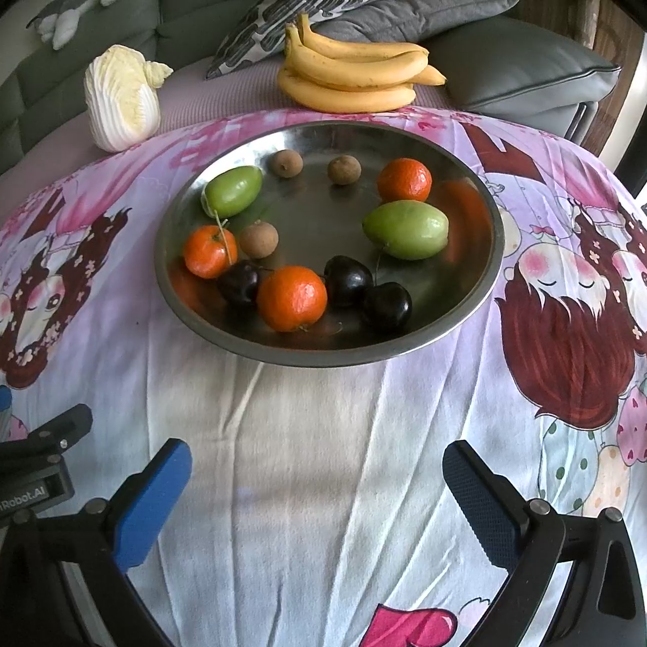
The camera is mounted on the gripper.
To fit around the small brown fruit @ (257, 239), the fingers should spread 2.6 centimeters.
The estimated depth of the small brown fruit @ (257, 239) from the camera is 18.9 centimeters.
